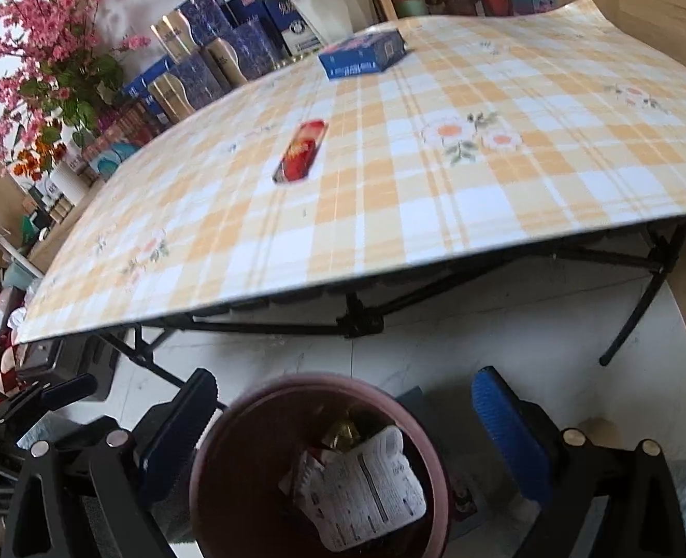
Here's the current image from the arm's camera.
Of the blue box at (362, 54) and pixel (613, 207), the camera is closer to pixel (613, 207).
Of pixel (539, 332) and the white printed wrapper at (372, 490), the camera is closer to the white printed wrapper at (372, 490).
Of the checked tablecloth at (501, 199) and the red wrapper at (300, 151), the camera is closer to the checked tablecloth.
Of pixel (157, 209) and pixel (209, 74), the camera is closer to pixel (157, 209).
